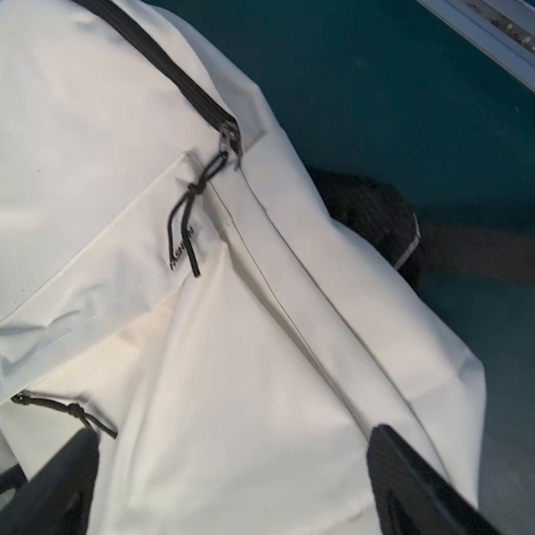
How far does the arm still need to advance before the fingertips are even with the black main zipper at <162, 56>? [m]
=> 0.181
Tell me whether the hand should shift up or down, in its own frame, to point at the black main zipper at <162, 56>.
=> up
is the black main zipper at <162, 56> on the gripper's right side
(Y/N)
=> N
